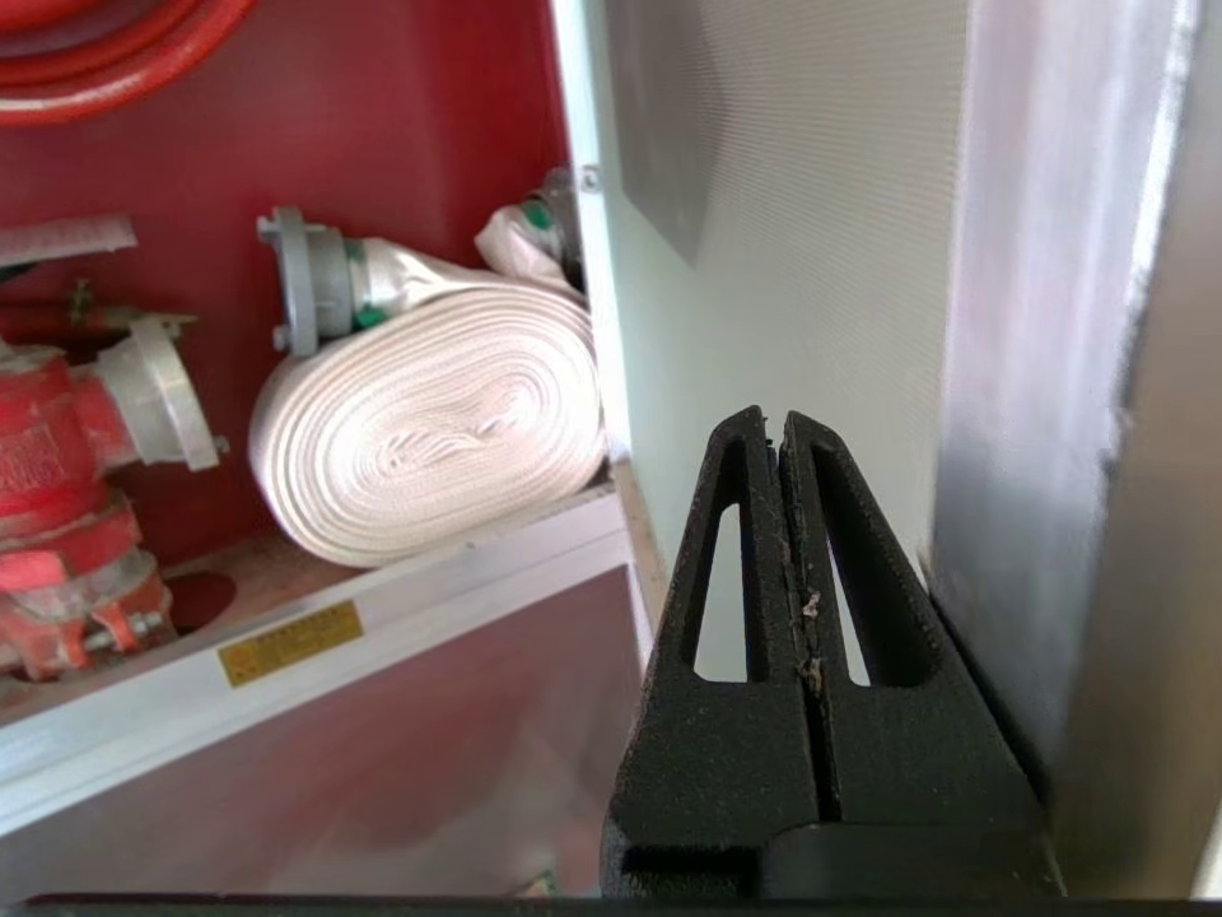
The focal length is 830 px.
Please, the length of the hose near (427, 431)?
The longest visible dimension of the hose near (427, 431) is 10.6 inches.
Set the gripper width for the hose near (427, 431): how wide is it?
In reality, the hose near (427, 431) is 7.0 inches wide.
